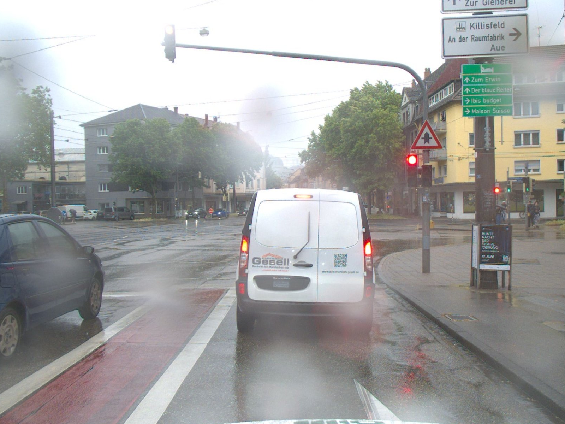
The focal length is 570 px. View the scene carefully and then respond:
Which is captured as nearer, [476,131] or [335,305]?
[335,305]

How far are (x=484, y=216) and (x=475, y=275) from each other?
1.30m

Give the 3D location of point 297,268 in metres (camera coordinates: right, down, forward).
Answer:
(0.19, 0.64, 6.83)

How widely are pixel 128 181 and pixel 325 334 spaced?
75.5 metres

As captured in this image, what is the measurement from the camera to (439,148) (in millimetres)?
14597

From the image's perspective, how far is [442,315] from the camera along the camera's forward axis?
26.7ft

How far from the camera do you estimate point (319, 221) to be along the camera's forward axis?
6.83 metres

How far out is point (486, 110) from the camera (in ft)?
37.0

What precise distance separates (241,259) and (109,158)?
77977mm

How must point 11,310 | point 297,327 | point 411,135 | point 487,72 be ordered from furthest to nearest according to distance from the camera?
point 411,135 > point 487,72 > point 297,327 > point 11,310

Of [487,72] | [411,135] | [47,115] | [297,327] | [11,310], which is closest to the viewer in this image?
[11,310]

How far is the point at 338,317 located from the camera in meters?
6.85

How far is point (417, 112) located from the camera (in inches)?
469

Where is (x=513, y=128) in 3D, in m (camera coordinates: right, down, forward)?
(4.67, -1.60, 11.31)

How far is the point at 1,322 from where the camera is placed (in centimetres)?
562

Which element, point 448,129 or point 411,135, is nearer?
point 448,129

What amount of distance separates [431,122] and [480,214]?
381 centimetres

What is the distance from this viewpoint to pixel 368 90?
11.9 meters

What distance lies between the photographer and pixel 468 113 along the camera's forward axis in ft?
36.6

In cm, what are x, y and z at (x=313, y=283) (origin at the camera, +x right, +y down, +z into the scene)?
(37, 81, 679)

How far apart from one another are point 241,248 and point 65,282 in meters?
2.14

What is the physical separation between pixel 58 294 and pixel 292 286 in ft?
9.16

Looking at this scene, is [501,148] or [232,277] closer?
[232,277]
